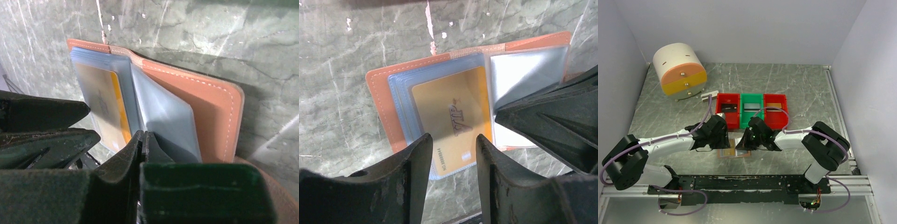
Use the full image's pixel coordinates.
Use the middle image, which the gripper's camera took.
Query: The holder at (385, 93) is less than 70 millimeters from camera, true? Answer yes or no.
Result: no
Query: Could you estimate how far the yellow card at (450, 117) is from the camera?
Result: about 156 millimeters
Query: Of the two, the point at (448, 115) and the point at (316, 12), which one is farther back?
Result: the point at (448, 115)
Query: Could you tell me how far apart the holder at (385, 93) and the point at (316, 12) really are?
Result: about 59 millimeters
Query: How much distance lies between the point at (458, 27) and the yellow card at (450, 117), point to point?
Result: about 65 millimeters
